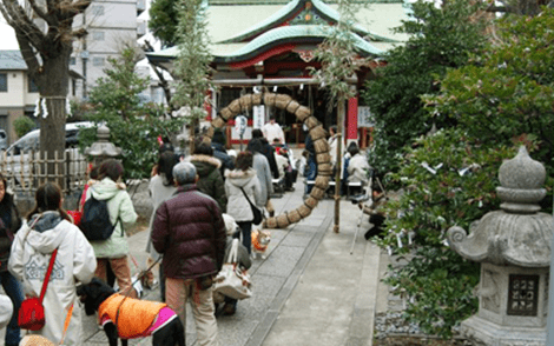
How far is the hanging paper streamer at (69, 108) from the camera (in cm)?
1201.6
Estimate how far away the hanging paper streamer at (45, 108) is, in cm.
1160.2
